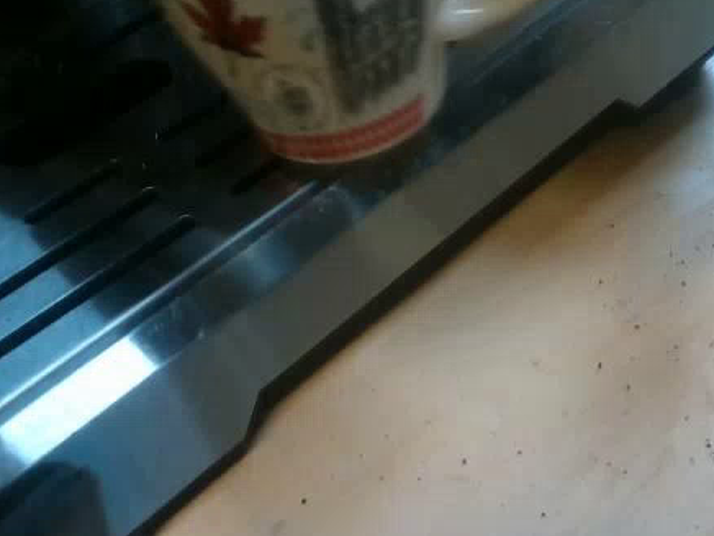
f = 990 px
How far is it from the pale wooden table at (616,418) over to the mug at (307,7)?
(1) 14 cm (2) 59 cm (3) 28 cm
Answer: (1) 14 cm
Let me know the depth of the pale wooden table at (616,418).
(1) 8 cm (2) 14 cm (3) 27 cm
Answer: (3) 27 cm
Report the depth value at the mug at (307,7).
(1) 41 cm (2) 11 cm (3) 22 cm
Answer: (3) 22 cm
Along the viewing direction, how far away is point (508,66)?
(1) 45 cm (2) 29 cm (3) 72 cm (4) 115 cm
Answer: (2) 29 cm
Could you estimate how far point (161,258) is from the camera?
(1) 13 cm (2) 25 cm
Answer: (2) 25 cm
How much distance separates the camera from point (120,308)?
(1) 44 cm (2) 24 cm
Answer: (2) 24 cm
what's the real distance point (706,292) to point (210,20)
(1) 17 cm (2) 33 cm (3) 47 cm (4) 23 cm
Answer: (1) 17 cm
